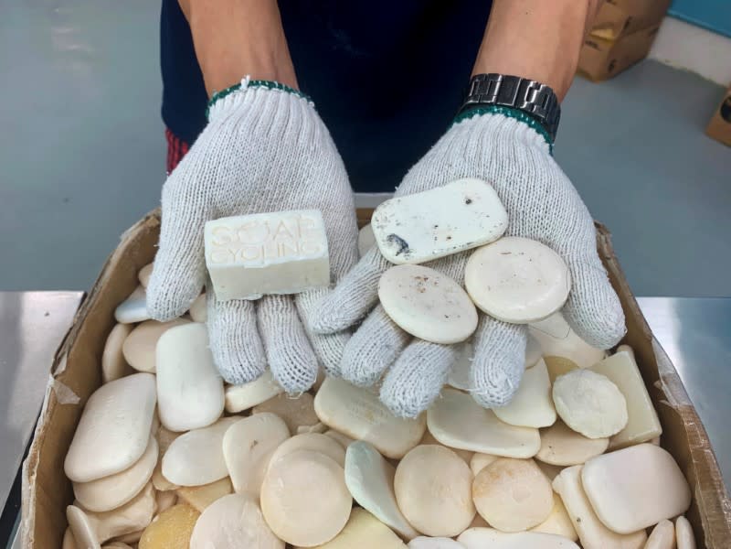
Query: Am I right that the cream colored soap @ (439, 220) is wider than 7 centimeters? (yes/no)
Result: no
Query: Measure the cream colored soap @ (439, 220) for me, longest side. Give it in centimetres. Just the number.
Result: 8.5
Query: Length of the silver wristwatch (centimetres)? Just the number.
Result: 6.7
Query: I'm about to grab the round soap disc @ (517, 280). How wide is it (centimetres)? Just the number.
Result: 6.6
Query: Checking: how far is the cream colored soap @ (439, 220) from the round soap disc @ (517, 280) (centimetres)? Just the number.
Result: 6.6
